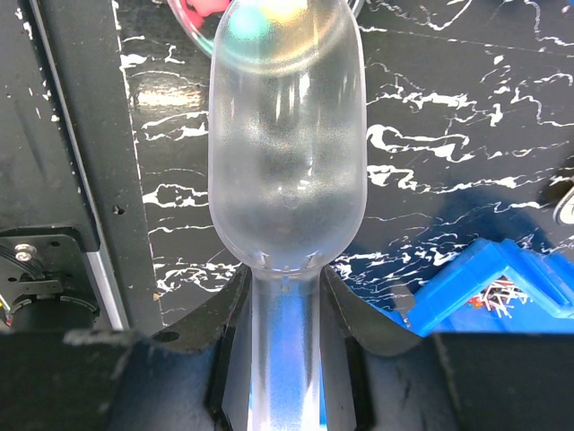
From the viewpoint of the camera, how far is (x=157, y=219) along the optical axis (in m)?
0.29

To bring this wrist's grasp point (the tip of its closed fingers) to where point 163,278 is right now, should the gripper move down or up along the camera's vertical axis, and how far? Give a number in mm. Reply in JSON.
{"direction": "down", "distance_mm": 39}

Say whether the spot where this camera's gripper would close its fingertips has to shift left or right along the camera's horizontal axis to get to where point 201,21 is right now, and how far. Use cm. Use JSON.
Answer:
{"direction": "left", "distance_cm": 4.5}

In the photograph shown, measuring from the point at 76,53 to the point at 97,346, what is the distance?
0.705 feet

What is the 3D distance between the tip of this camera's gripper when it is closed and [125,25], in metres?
0.15

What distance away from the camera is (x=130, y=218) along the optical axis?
285 mm

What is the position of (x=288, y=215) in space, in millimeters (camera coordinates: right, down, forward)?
(-1, -1, 125)

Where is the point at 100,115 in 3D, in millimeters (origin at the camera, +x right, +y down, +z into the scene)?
(-120, -65, 219)

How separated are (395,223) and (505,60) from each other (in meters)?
0.17

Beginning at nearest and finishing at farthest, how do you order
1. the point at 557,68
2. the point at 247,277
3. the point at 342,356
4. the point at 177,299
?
the point at 342,356
the point at 247,277
the point at 557,68
the point at 177,299

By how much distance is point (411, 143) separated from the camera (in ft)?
0.97

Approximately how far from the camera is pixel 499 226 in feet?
1.40

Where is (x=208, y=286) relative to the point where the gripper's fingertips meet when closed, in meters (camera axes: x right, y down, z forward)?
(-0.085, 0.052, 0.224)

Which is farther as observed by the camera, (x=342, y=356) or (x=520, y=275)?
(x=520, y=275)

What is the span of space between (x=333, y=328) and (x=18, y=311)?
317mm

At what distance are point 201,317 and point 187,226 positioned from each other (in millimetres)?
228

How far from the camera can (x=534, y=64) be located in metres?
0.27

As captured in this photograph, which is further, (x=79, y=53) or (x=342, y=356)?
(x=79, y=53)

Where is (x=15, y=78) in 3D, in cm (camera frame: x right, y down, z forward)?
(-15.0, -7.7, 19.0)

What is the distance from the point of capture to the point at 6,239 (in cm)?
25.8

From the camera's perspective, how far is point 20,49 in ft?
0.59

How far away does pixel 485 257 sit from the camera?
0.40 m

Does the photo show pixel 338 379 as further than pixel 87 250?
No

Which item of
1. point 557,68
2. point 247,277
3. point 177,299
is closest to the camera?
point 247,277

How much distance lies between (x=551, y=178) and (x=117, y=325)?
19.67 inches

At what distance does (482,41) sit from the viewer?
0.24 meters
